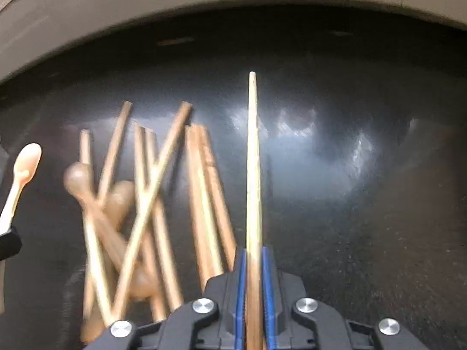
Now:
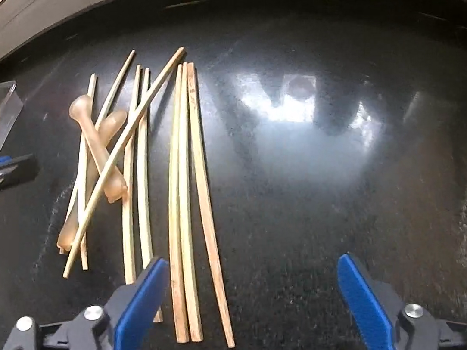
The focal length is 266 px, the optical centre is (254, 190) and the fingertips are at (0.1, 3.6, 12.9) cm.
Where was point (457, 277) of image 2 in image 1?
out of view
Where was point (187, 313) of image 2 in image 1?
out of view
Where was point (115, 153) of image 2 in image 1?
[133, 246]
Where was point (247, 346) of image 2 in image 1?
out of view
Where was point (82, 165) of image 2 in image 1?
[94, 251]
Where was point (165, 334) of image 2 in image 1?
out of view
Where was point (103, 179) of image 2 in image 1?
[127, 279]
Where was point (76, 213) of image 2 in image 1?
[99, 310]
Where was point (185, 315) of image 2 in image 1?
out of view
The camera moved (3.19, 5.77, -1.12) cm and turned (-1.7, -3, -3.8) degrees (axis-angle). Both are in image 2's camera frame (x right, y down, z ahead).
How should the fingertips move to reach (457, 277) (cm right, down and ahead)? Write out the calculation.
In image 1: out of view, so can't triangulate
Depth by eye ~ 13.4 cm
Right of the camera ~ 13.8 cm
Down from the camera ~ 6.0 cm
From the fingertips = (right, down, depth) - fingertips = (13.8, 6.0, 13.4) - (0.1, 3.6, 12.9) = (13.7, 2.4, 0.5) cm
Between the fingers? no
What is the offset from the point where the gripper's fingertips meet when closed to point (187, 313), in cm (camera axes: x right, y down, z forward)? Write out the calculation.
In image 1: out of view, so can't triangulate
Depth by eye ~ 15.7 cm
Right of the camera ~ -4.4 cm
Down from the camera ~ 8.1 cm
From the fingertips = (right, down, depth) - fingertips = (-4.4, 8.1, 15.7) - (0.1, 3.6, 12.9) = (-4.5, 4.5, 2.8) cm
Between the fingers? no
